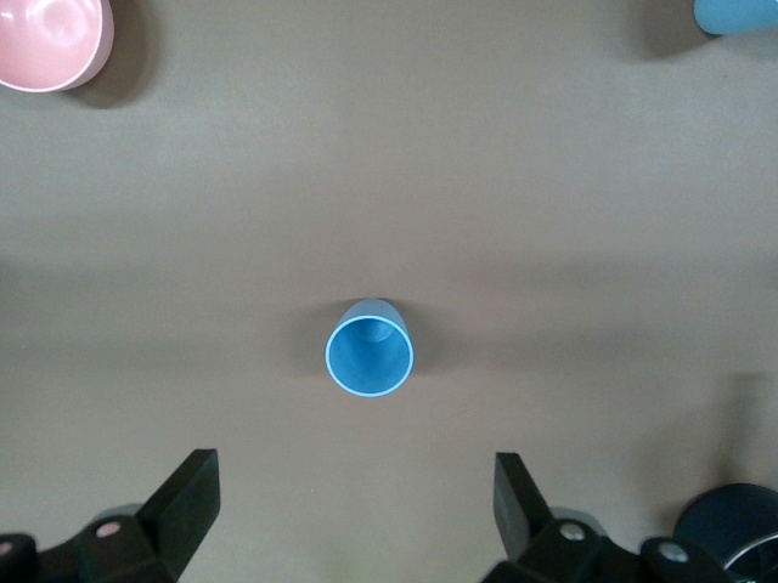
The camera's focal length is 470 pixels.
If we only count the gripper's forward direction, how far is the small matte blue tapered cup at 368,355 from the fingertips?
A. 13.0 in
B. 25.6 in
A
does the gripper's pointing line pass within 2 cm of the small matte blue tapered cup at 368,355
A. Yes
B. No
B
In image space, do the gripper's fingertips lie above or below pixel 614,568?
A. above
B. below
A
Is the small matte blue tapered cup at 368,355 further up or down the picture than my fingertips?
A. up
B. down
A
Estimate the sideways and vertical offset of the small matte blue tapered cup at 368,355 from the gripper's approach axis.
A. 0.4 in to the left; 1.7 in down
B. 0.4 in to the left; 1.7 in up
A
